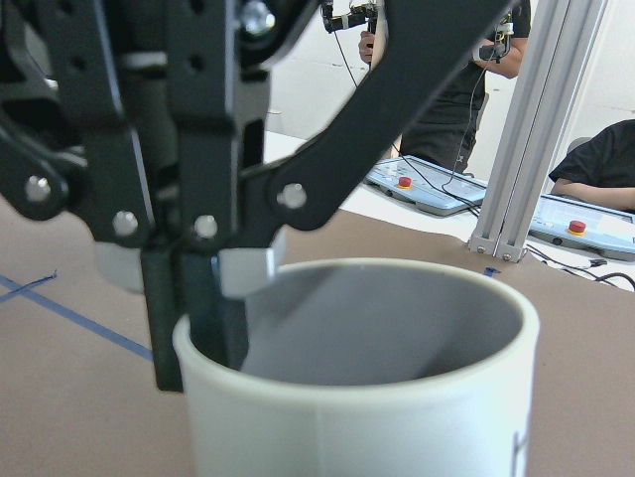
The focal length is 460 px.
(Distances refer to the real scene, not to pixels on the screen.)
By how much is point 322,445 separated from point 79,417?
1.030 ft

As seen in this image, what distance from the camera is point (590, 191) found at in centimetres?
132.6

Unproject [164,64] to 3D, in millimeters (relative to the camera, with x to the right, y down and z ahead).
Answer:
(-33, -36, 97)

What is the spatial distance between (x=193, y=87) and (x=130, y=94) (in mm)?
19

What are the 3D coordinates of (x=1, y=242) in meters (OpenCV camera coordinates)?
(-0.367, 0.007, 0.528)

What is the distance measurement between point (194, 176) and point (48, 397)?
0.326 metres

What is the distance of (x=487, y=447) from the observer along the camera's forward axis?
0.273 feet

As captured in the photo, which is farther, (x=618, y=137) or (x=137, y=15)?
(x=618, y=137)

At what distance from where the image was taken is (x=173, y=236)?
107mm

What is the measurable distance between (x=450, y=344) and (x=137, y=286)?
0.297 ft

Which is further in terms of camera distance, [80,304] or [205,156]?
[80,304]

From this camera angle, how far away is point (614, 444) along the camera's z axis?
1.143 ft

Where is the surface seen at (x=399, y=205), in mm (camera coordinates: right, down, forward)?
(180, -71, 1024)

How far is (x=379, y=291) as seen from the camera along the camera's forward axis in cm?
14.7

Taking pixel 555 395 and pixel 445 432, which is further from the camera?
pixel 555 395

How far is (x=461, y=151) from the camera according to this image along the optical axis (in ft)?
4.938

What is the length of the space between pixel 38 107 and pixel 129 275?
0.045 m

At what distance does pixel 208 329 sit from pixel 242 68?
5.8 centimetres

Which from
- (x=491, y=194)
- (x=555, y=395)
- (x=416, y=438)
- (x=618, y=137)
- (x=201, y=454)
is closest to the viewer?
(x=416, y=438)

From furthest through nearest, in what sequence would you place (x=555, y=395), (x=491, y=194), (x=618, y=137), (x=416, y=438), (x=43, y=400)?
(x=618, y=137)
(x=491, y=194)
(x=555, y=395)
(x=43, y=400)
(x=416, y=438)

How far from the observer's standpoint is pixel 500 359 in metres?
0.084

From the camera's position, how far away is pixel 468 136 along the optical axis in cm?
151.5

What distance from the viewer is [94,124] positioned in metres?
0.096
